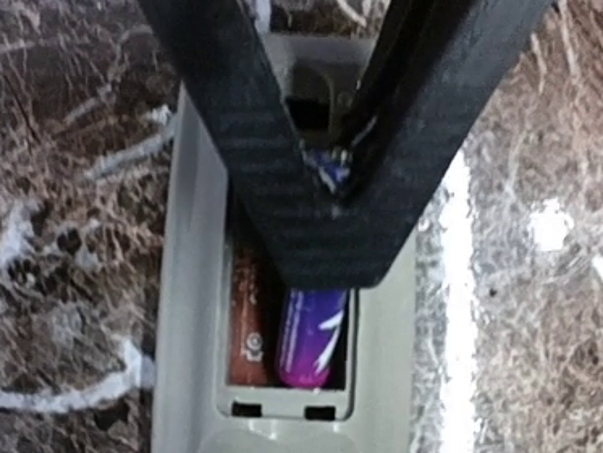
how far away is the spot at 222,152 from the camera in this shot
6.9 cm
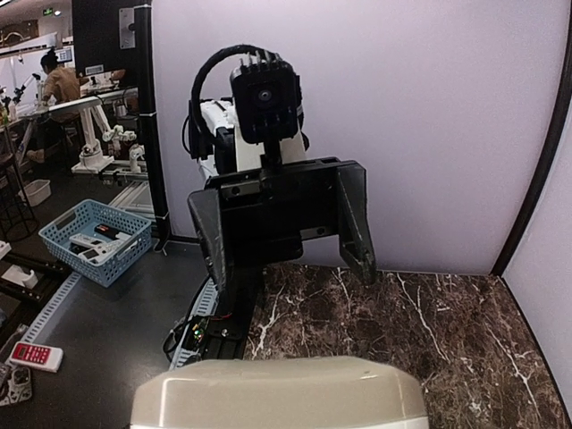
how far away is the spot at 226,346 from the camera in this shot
55.1 cm
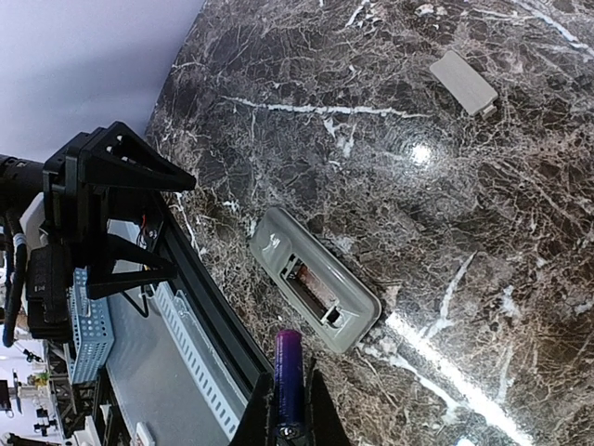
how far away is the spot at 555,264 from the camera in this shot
13.1 cm
